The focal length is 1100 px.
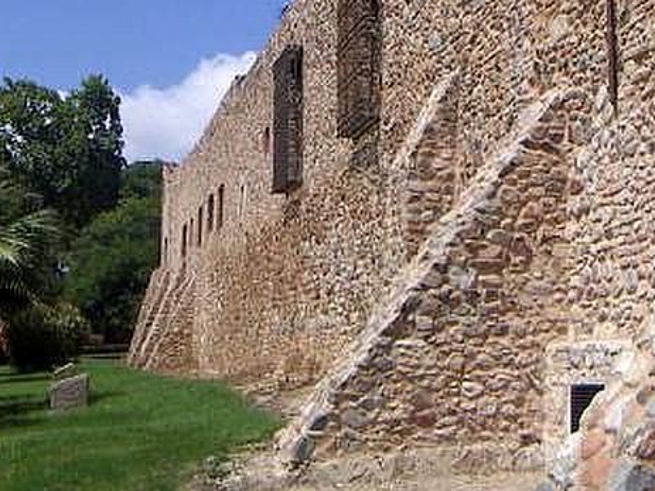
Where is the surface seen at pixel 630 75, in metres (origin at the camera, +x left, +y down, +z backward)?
(-2.43, -1.36, -8.87)

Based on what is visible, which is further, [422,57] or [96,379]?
[96,379]

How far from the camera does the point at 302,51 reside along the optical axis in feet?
68.0

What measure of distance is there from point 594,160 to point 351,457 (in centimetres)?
324

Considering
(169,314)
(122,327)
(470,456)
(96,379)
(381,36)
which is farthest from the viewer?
(122,327)

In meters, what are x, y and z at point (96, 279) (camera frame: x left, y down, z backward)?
(11.31, 1.66, -53.66)

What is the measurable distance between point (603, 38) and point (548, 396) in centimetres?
311

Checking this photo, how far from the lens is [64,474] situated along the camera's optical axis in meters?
11.0

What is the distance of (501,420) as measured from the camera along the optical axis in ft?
31.9

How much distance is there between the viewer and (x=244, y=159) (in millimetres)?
27166

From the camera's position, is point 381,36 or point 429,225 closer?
point 429,225

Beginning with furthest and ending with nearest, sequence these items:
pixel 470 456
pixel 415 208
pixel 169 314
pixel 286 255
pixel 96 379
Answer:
1. pixel 169 314
2. pixel 96 379
3. pixel 286 255
4. pixel 415 208
5. pixel 470 456

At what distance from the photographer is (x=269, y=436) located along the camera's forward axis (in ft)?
39.2

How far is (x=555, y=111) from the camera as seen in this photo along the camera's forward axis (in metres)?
9.78

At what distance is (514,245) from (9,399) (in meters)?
16.1

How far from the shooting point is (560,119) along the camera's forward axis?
31.9 ft

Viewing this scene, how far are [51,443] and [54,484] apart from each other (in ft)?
10.9

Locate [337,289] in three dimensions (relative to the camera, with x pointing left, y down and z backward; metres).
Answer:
(-0.16, 0.69, -17.45)

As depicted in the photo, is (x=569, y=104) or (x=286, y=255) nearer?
(x=569, y=104)

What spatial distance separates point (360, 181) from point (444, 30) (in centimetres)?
382

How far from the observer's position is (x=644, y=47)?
8.67m

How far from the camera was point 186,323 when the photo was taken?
35.1 metres

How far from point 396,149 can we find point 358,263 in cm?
204
